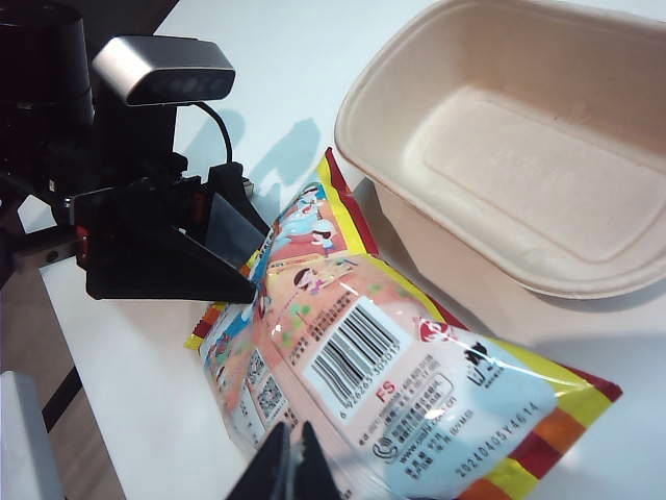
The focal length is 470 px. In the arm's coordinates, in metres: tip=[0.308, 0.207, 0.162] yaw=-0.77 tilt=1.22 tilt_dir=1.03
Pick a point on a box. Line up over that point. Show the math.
Box: at (583, 261)
Spot straight below the gripper: (423, 482)
Error right in the picture ≈ 0.057 m
Error up in the picture ≈ 0.088 m
Picture right, in the arm's axes = (cos(yaw), sin(yaw)) = (cos(-0.77), sin(-0.77)) = (0.718, -0.696)
Picture up, in the arm's axes = (-sin(yaw), cos(yaw)) = (0.696, 0.718)
Move = error right · picture right + error up · picture up = 0.057 · (0.718, -0.696) + 0.088 · (0.696, 0.718) = (0.102, 0.024) m
Target = tip + move = (0.308, 0.207) + (0.102, 0.024) = (0.410, 0.231) m
Length of the move = √(0.102² + 0.024²) = 0.105 m
Already lined up (within 0.02 m)? 0.105 ≥ 0.02, so no
